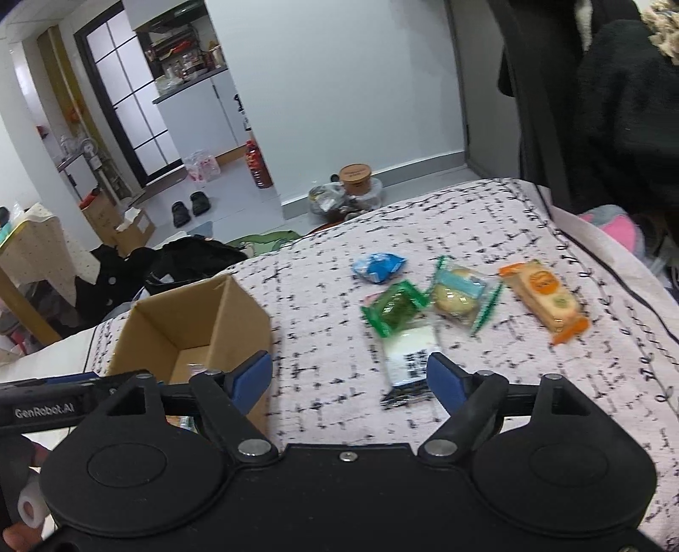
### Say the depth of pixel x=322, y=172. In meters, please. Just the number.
1.398

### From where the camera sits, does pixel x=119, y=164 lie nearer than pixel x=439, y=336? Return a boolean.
false

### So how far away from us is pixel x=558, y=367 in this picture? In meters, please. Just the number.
0.229

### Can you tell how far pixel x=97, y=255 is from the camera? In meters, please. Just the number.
1.140

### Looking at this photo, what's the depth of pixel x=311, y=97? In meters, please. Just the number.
1.157

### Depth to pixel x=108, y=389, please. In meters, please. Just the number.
0.135

